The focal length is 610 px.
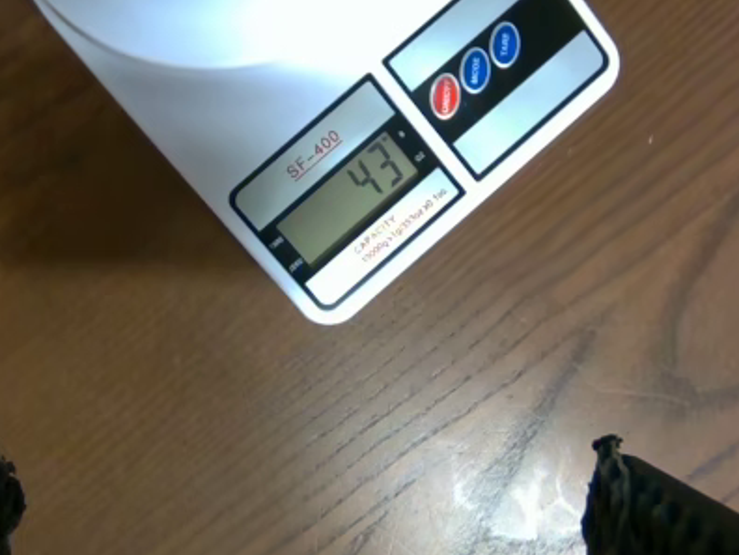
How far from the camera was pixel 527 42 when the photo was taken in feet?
0.738

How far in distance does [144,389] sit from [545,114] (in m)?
0.182

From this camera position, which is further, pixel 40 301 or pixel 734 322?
pixel 734 322

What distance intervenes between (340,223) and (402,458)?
0.312 ft

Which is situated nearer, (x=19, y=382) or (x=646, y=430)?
(x=19, y=382)

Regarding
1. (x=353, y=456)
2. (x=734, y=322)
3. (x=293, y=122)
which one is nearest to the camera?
(x=293, y=122)

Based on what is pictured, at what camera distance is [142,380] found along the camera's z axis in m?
0.225

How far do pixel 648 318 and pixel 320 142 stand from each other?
0.147 m

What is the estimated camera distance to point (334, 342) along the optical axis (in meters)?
0.235

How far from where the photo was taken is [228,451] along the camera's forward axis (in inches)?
9.05

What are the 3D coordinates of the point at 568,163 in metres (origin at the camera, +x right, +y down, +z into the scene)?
(0.077, -0.045, 0.247)

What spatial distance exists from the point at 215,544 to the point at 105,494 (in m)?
0.047

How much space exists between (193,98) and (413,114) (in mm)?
78

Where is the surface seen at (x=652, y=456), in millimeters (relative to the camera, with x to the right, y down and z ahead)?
(111, 71, 253)

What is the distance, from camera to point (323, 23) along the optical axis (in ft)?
0.681

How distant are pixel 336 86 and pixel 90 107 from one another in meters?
0.096

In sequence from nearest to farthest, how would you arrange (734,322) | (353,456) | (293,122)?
(293,122), (353,456), (734,322)

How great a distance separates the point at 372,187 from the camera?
218mm

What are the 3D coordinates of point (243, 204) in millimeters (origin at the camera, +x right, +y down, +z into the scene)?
(-44, -25, 209)

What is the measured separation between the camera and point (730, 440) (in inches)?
10.11

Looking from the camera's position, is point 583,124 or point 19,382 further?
point 583,124

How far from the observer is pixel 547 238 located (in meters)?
0.246

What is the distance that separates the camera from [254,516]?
0.231 m
